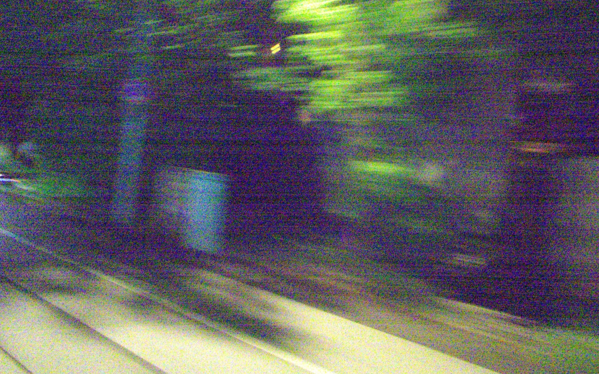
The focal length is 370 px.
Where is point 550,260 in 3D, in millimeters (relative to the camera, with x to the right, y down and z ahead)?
(4454, 1265, 6529)

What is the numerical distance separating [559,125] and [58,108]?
16.3 m

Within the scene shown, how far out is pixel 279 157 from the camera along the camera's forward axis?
1323 centimetres

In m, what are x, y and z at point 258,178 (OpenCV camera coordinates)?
(-1.52, -0.31, 13.73)

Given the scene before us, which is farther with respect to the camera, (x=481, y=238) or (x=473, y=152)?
(x=473, y=152)

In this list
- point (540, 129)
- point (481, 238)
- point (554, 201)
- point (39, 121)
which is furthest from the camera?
point (540, 129)

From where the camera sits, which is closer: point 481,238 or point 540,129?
point 481,238

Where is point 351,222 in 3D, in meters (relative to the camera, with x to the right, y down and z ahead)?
(0.78, 0.51, 5.56)

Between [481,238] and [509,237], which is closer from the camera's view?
[509,237]

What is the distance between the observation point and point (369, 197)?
5.37 meters

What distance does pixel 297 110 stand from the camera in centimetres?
1367

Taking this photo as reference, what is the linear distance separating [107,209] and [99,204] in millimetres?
342

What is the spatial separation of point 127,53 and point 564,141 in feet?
50.4

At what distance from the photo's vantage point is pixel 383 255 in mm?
5518

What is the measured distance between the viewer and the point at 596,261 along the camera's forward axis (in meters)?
4.20

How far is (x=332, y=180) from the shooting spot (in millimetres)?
16276

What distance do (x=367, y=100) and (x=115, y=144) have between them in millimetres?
4768

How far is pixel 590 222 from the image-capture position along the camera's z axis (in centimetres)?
439

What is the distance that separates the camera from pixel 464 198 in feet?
44.7

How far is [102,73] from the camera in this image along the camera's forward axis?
5347 mm

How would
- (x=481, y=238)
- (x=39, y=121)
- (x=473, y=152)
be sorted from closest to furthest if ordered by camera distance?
(x=39, y=121) → (x=481, y=238) → (x=473, y=152)

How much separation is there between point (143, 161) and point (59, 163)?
1.77 metres

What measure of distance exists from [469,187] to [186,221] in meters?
11.3
